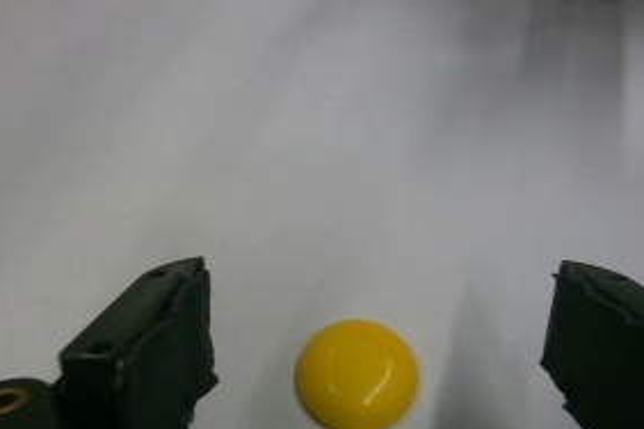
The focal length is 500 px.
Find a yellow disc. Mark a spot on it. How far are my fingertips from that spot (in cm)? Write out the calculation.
Where the fingertips would meet: pixel (375, 307), depth ≈ 11.4 cm
Yellow disc: pixel (359, 377), depth ≈ 11.7 cm
Forward = object depth - fingertip depth = 11.7 - 11.4 = 0.3 cm
Right of the fingertips ≈ -0.3 cm
Down from the fingertips ≈ 1.7 cm
Distance = sqrt(forward^2 + right^2 + down^2) = sqrt(0.3^2 + (-0.3)^2 + 1.7^2) = 1.8 cm
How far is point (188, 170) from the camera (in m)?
0.161
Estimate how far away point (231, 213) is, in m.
0.152
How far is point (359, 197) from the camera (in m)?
0.157
